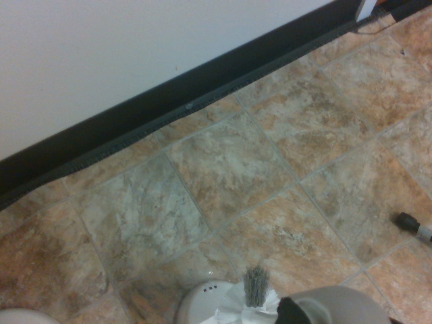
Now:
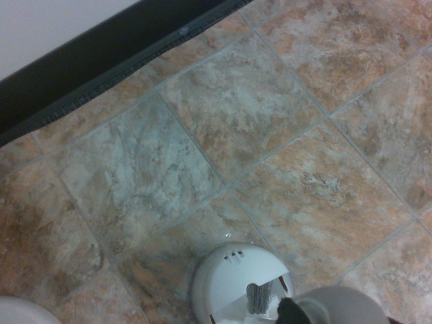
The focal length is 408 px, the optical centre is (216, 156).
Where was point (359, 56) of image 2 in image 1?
[326, 136]
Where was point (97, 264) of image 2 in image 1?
[103, 288]
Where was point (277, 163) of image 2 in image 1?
[254, 217]
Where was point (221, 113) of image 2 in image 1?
[213, 173]
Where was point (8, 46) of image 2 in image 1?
[55, 114]
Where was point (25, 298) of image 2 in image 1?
[43, 311]
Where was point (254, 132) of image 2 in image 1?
[238, 190]
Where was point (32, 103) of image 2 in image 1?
[65, 155]
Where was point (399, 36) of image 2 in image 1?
[360, 122]
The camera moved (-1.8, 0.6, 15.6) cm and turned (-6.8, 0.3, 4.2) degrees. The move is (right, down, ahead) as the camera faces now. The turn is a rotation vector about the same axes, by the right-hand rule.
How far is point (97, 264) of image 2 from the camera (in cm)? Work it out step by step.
Same point in image 1: (103, 288)
Lens distortion: small
Corrected for the turn = (103, 288) rotated by (6.8, -0.3, -4.2) degrees = (112, 244)
Parallax in y = 244 - 264 = -20 px
Pixels from centre = 244 - 156 = 88 px
Depth = (focal length × move down - pixels from centre × move ahead) / parallax = (408 × 0.6 - 88 × 15.6) / (-20) = (244.8 - 1372.8) / (-20) = -1128 / (-20) = 56.4 cm
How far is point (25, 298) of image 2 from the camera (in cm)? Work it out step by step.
Same point in image 1: (43, 311)
Lens distortion: small
Corrected for the turn = (43, 311) rotated by (6.8, -0.3, -4.2) degrees = (57, 270)
Parallax in x = 57 - 25 = 32 px
Pixels from centre = 57 - 216 = -159 px
Depth = (focal length × move right - pixels from centre × move ahead) / parallax = (408 × (-1.8) - (-159) × 15.6) / 32 = (-734.4 - (-2480.4)) / 32 = 1746 / 32 = 54.6 cm
